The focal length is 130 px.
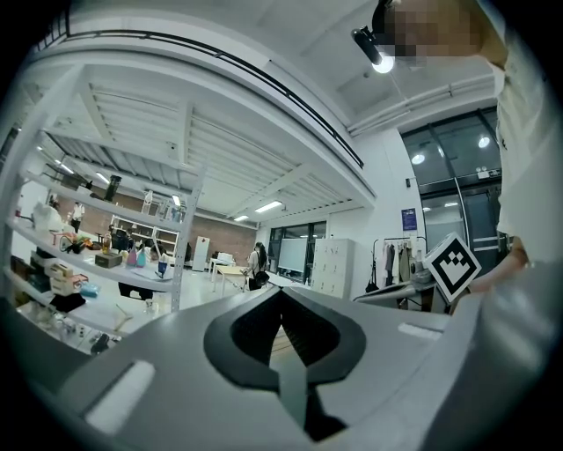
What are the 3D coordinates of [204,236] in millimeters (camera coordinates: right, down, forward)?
(-3318, 552, 5283)

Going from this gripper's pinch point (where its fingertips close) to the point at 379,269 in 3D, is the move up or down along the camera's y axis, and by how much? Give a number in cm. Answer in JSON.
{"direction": "down", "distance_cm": 88.4}

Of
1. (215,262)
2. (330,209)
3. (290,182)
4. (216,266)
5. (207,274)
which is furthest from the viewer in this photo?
(207,274)

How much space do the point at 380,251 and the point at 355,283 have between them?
98.6 cm

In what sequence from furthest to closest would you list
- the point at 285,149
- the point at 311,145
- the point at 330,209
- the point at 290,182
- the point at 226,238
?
1. the point at 226,238
2. the point at 330,209
3. the point at 290,182
4. the point at 285,149
5. the point at 311,145

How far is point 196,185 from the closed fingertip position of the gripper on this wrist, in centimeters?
101.5

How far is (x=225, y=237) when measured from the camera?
18.569ft

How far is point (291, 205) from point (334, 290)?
272.0 centimetres

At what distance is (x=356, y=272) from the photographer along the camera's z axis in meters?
2.821

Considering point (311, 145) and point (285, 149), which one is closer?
point (311, 145)

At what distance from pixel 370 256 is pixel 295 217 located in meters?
2.908

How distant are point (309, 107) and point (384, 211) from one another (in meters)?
2.714

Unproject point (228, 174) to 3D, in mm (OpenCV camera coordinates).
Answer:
(-1203, -1110, 2806)

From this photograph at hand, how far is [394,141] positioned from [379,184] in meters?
1.361

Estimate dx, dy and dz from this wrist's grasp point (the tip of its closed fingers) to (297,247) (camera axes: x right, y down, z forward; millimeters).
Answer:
(606, 854, 4806)

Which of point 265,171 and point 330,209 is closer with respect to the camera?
point 265,171

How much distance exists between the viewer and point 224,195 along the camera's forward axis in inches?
156.66

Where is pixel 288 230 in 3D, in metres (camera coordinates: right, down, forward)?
(0.313, 0.271, 5.458)

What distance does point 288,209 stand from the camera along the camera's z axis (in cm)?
458.4

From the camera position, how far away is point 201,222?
206.01 inches

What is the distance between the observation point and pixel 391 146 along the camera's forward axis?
2637 mm

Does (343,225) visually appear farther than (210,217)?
No

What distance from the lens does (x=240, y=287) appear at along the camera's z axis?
405.5 cm

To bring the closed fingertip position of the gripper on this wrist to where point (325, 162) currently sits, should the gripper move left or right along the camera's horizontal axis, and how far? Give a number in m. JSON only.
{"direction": "right", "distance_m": 0.600}

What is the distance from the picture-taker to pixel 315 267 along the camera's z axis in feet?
10.780

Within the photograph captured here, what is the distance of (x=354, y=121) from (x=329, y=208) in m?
2.845

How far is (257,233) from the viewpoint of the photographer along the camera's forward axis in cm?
610.9
